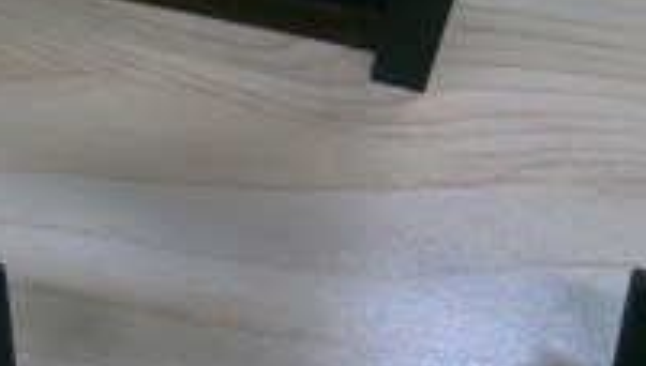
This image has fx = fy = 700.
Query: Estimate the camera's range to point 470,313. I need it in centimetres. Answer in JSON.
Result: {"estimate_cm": 14}
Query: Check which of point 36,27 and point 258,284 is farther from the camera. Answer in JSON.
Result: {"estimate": "point 36,27"}
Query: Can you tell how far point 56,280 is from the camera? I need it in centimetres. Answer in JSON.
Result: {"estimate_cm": 14}
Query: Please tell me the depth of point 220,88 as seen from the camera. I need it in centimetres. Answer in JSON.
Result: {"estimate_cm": 16}
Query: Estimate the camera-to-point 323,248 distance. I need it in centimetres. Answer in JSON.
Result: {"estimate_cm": 14}
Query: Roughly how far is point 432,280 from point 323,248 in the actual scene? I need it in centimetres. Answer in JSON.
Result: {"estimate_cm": 2}
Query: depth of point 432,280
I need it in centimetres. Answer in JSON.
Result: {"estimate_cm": 14}
